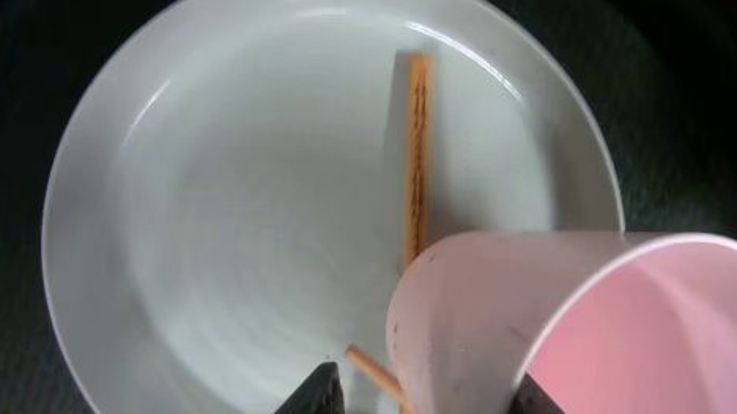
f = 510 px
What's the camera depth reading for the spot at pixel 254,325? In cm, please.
About 19.1 cm from the camera.

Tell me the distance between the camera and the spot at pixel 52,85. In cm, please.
Approximately 19.4 cm.

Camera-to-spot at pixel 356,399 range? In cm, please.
The camera is 18.8 cm from the spot at pixel 356,399.

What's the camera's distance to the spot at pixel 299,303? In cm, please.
That's 18.8 cm.

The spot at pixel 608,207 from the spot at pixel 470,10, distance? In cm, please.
Estimated: 7.8 cm.

